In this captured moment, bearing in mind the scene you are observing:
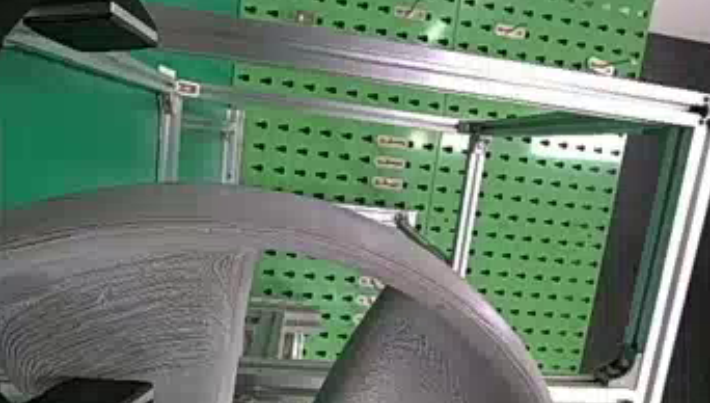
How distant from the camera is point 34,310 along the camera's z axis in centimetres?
14.0

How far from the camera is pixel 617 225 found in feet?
3.945

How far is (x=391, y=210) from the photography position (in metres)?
1.068

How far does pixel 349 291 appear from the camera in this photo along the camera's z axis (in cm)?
111.7

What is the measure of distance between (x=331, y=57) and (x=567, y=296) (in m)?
1.157

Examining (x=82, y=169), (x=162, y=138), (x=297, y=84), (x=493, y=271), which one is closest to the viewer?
(x=82, y=169)

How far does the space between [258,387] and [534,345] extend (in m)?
1.081

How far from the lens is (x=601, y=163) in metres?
1.138

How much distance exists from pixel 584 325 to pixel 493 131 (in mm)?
883

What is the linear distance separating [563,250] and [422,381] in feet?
3.692

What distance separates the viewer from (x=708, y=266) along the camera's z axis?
128.0 centimetres

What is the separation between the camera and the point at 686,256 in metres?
0.273

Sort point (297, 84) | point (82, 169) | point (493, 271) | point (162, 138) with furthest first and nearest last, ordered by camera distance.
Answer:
point (493, 271), point (297, 84), point (162, 138), point (82, 169)

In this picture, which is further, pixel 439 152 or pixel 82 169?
pixel 439 152

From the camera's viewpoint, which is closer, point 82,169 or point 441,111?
point 82,169

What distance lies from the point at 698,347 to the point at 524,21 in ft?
3.691

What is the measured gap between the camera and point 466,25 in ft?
3.481

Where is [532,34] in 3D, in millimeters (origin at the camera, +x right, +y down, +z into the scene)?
(431, -405, 1078)

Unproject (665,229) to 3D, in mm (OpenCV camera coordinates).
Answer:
(198, 18, 276)

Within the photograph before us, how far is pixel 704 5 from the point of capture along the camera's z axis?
1198 mm

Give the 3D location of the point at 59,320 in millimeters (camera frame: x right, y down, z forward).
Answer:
(-93, 38, 143)

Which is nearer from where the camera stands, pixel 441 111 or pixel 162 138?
pixel 162 138

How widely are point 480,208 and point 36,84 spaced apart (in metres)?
0.969
